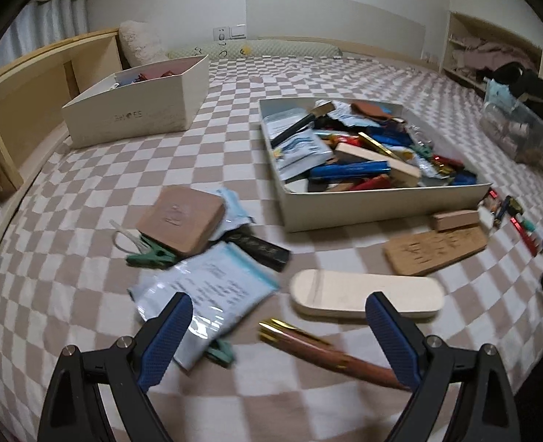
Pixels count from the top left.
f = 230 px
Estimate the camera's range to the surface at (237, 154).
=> around 12.4 in
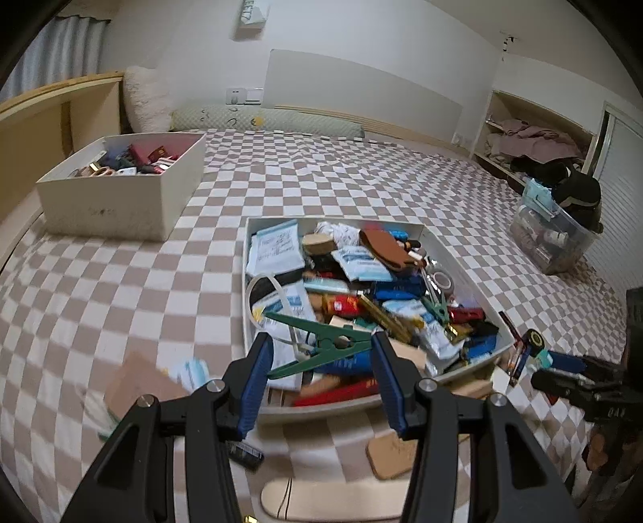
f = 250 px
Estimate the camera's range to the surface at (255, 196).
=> around 19.1 in
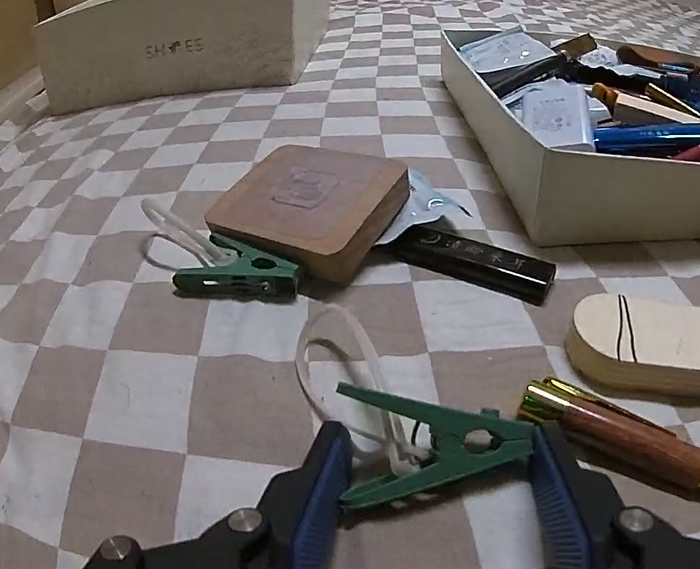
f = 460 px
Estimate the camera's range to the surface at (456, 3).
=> around 25.7 in
